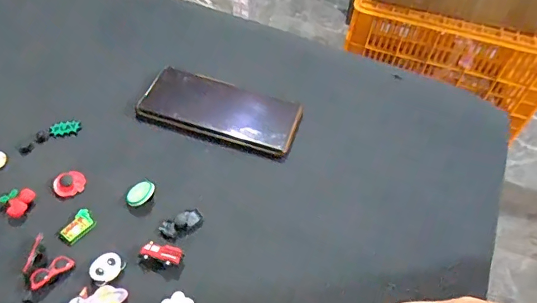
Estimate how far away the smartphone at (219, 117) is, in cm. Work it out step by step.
Edge pixels: (147, 89), (295, 134)
Actual span across the view ≈ 16.1 cm
Apparent span = sqrt((295 - 147)^2 + (134 - 89)^2) = 155 px
Focal length ≈ 430 px
Depth = focal length * actual span / apparent span = 430 * 16.1 / 155 = 44.7 cm
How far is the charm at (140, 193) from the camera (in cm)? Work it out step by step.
Edge pixels: (127, 203), (153, 183)
Actual span across the view ≈ 2.9 cm
Apparent span = sqrt((153 - 127)^2 + (203 - 183)^2) = 33 px
Depth = focal length * actual span / apparent span = 430 * 2.9 / 33 = 37.8 cm
